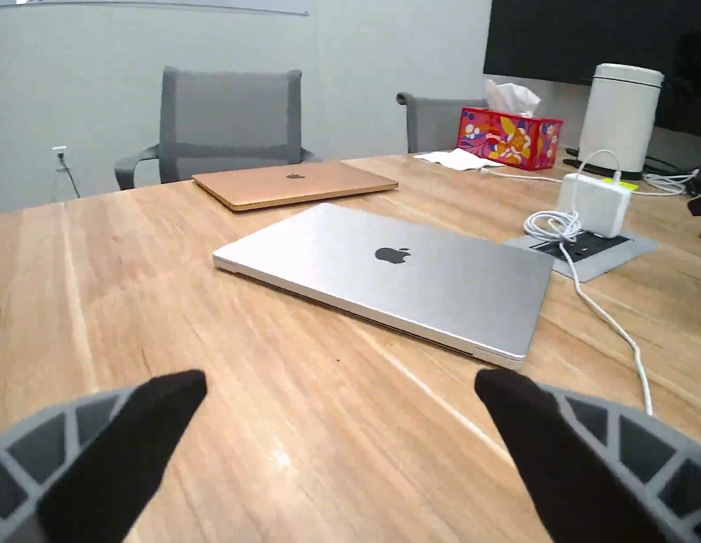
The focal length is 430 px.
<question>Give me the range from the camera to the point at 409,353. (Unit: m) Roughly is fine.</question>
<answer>Approx. 0.34 m</answer>
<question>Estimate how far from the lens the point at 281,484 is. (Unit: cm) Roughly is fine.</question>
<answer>Approx. 23 cm</answer>
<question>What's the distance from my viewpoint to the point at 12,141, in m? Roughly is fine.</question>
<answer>Approx. 1.74 m</answer>
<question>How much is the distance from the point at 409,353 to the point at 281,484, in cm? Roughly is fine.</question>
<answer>Approx. 15 cm</answer>
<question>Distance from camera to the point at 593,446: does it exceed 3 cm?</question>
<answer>Yes</answer>
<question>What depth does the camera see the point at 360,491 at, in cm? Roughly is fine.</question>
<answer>Approx. 23 cm</answer>
